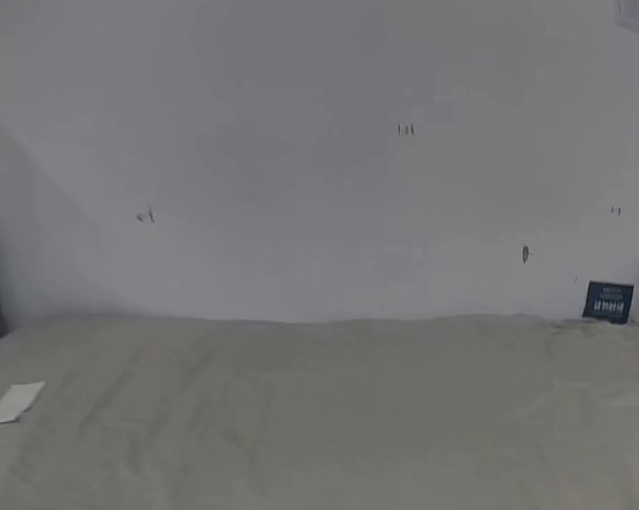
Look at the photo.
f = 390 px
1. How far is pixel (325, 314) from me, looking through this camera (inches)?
The depth is 39.0 inches.
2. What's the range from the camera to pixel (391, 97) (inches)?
It's 34.8 inches away.
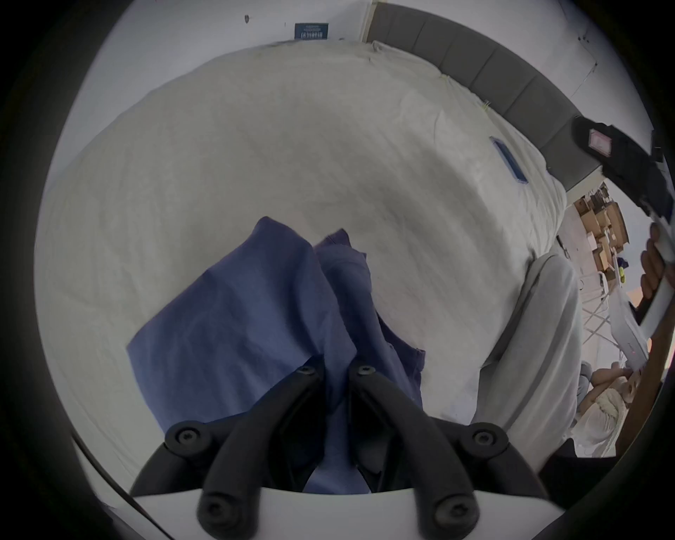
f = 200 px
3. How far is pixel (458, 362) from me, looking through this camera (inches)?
The depth is 7.3 inches.
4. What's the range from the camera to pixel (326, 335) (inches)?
It's 4.3 inches away.
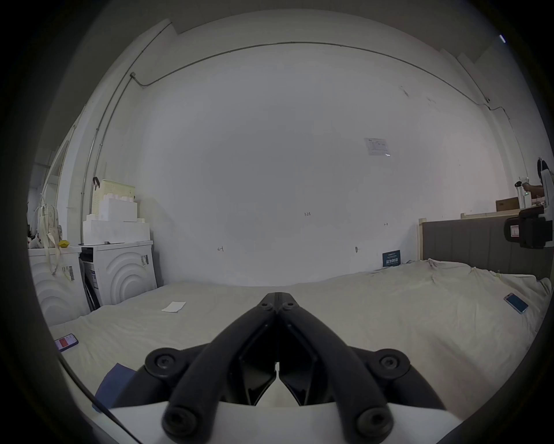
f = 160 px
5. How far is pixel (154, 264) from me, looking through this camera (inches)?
The depth is 46.5 inches.
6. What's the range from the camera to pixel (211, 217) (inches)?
It's 45.4 inches away.
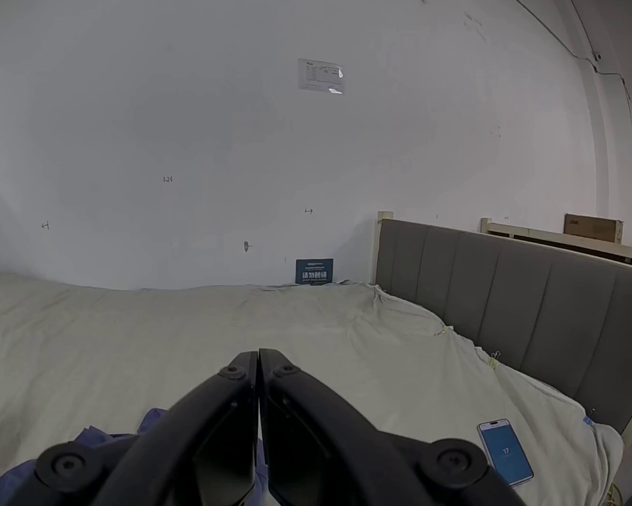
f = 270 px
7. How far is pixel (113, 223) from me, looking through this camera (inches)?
The depth is 36.1 inches.
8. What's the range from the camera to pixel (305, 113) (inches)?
It's 42.7 inches away.
